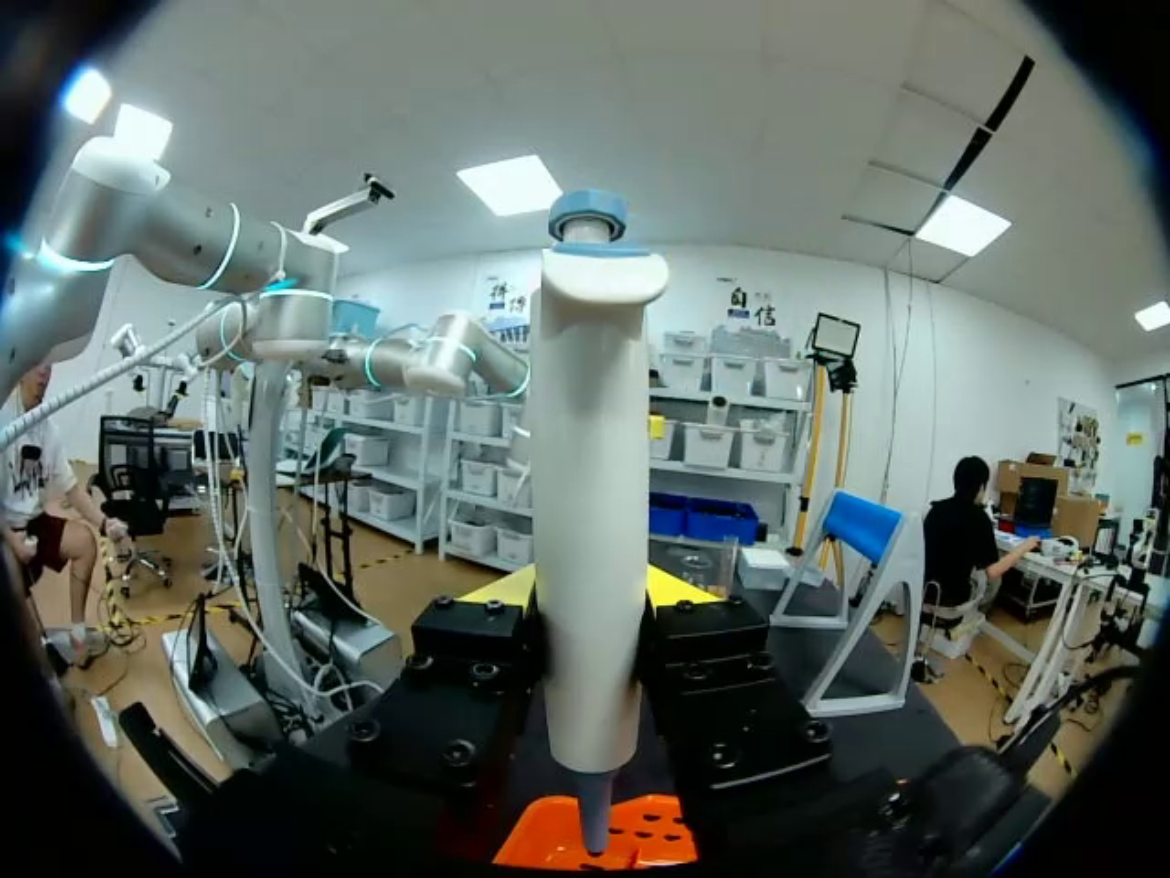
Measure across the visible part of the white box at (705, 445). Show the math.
True span ~ 26.8 cm
Endpoints: (683, 443), (731, 449)
Apparent span = sqrt((731 - 683)**2 + (449 - 443)**2) = 48 px
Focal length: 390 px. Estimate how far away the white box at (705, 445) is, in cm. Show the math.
Depth = focal length * true span / apparent span = 390 * 26.8 / 48 = 217.8 cm
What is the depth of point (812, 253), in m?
2.439
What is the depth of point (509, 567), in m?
2.435
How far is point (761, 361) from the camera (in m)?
2.084
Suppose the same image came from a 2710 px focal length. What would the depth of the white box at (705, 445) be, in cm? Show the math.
Depth = focal length * true span / apparent span = 2710 * 26.8 / 48 = 1513.1 cm
